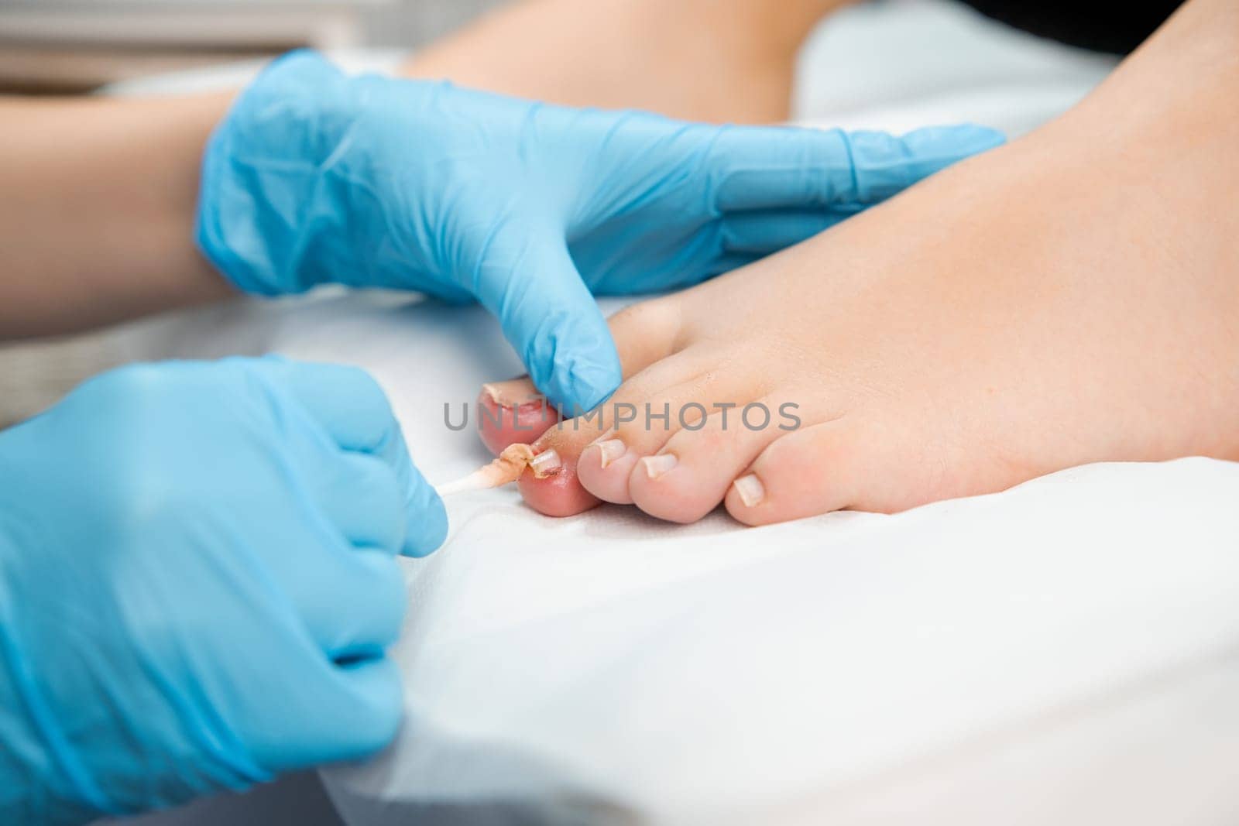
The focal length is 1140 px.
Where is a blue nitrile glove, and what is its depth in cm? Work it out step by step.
Pixel: (520, 200)
Edges: (204, 194), (991, 145)
Size in the image = √((991 − 204)² + (194 − 145)²) = 789 px
Physical size ≈ 22.2 cm
Depth = focal length × physical size ÷ size in the image = 1140 × 22.2 ÷ 789 = 32.1 cm
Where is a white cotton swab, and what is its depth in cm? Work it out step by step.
Pixel: (505, 471)
Edges: (437, 491), (557, 454)
Size in the image = √((557 − 437)² + (491 − 454)²) = 126 px
Physical size ≈ 2.9 cm
Depth = focal length × physical size ÷ size in the image = 1140 × 2.9 ÷ 126 = 26.2 cm
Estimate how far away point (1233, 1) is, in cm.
29.4
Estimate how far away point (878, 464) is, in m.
0.250
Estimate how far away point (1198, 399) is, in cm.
26.3
